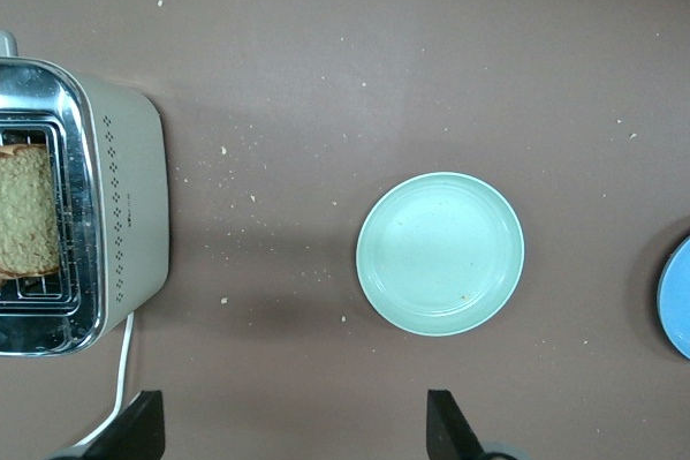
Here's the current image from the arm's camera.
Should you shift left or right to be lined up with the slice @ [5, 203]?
Left
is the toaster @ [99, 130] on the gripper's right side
No
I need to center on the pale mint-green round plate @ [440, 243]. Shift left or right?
Right
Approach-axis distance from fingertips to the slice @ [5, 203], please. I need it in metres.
0.176 metres
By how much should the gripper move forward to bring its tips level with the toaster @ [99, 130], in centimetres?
21.5 centimetres
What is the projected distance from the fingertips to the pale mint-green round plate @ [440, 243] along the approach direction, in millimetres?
382 millimetres
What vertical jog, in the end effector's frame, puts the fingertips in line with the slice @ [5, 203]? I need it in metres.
Up: 0.068 metres
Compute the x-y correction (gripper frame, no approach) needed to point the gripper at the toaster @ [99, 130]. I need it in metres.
Left: 0.177 metres / up: 0.127 metres
